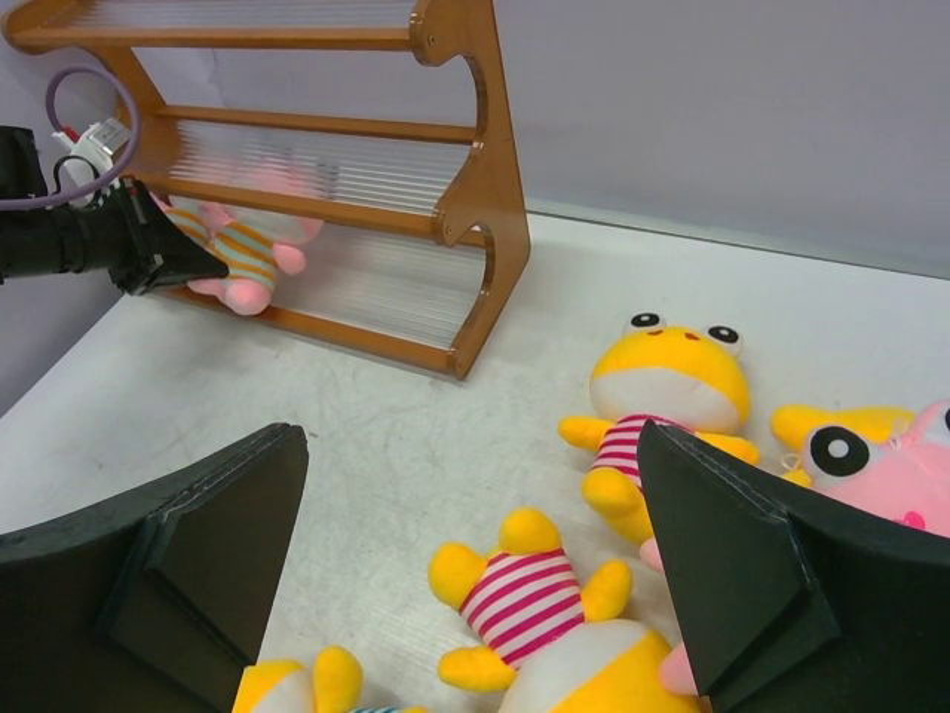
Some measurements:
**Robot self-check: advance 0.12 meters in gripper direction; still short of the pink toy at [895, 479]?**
No.

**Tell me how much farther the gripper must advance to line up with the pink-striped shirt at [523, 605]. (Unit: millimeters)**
Around 35 millimeters.

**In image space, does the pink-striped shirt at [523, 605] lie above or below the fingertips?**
Below.

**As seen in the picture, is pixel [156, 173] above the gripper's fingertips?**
Yes.

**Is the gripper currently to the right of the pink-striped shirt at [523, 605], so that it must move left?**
No.

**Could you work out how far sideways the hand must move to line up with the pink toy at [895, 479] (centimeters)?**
Right: 21.9 centimeters.

